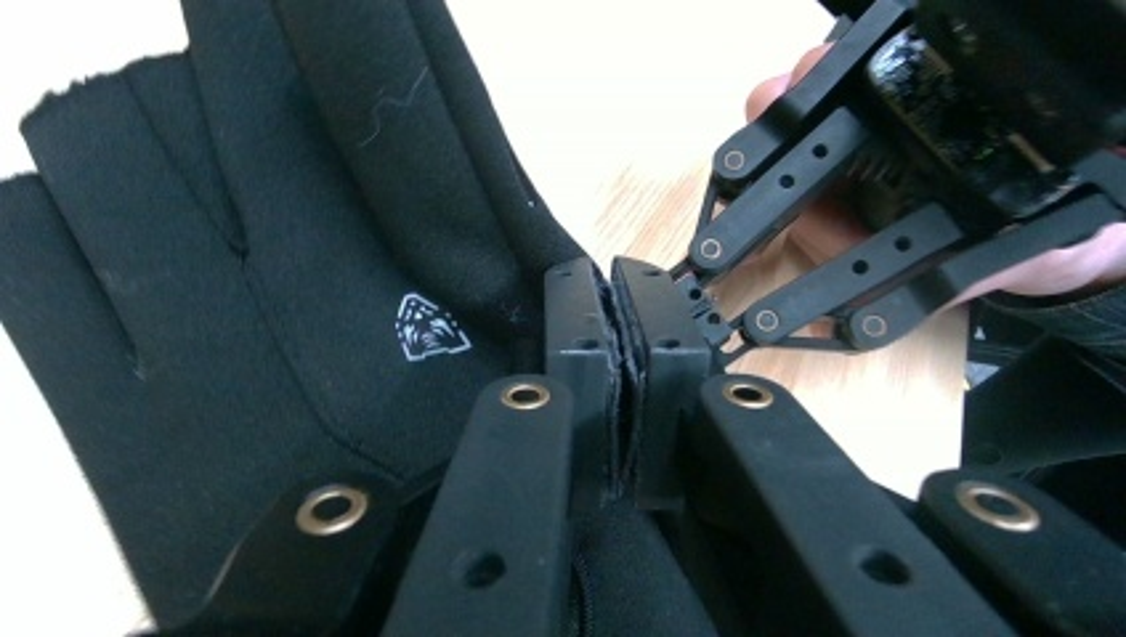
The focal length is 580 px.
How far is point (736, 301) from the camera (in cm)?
20.4
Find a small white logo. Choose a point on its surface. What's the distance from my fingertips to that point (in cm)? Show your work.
Where the fingertips would meet: at (615, 351), depth ≈ 11.2 cm
Small white logo: at (428, 330), depth ≈ 13.7 cm
Forward = object depth − fingertip depth = 13.7 − 11.2 = 2.5 cm
Right of the fingertips ≈ -4.2 cm
Down from the fingertips ≈ -0.4 cm
Straight-line distance = √(forward² + right² + down²) = √(2.5² + (-4.2)² + (-0.4)²) = 4.9 cm
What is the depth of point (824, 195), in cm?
15.7
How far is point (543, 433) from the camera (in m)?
0.07
